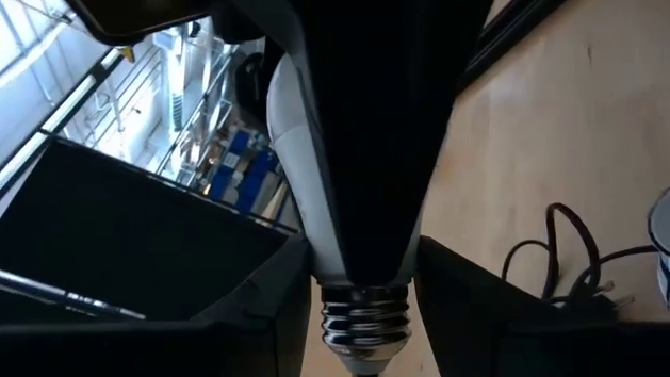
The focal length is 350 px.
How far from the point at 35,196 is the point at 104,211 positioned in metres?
0.213

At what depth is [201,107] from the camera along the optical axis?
16.792 ft

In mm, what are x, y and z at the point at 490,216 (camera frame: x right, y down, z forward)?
(171, 31, 377)

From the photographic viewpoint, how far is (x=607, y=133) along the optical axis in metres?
0.284

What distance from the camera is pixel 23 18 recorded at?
362.6cm

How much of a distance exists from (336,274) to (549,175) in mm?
312

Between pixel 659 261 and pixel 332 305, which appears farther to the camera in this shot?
pixel 659 261

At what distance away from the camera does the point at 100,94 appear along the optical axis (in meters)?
4.376

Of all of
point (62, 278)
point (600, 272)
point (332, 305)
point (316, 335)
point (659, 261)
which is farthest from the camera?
point (62, 278)

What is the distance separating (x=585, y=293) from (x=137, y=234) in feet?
4.258

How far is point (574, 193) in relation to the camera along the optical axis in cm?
29.0

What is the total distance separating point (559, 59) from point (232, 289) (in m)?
1.185

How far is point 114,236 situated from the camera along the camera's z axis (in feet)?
3.861

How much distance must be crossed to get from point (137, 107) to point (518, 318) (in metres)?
5.643

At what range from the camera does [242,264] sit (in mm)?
1290

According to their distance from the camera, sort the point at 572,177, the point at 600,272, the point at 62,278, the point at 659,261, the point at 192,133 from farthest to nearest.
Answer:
the point at 192,133, the point at 62,278, the point at 572,177, the point at 600,272, the point at 659,261

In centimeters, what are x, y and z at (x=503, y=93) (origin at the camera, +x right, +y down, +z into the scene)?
(22.0, -12.5, 44.9)

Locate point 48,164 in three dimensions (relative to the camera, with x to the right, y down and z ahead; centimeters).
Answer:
(-99.4, -8.3, 118.8)

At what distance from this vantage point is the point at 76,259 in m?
1.125

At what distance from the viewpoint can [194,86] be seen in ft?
16.648

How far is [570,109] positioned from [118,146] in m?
5.436

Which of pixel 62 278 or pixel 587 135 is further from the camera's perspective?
pixel 62 278

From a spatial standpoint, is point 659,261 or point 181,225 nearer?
point 659,261
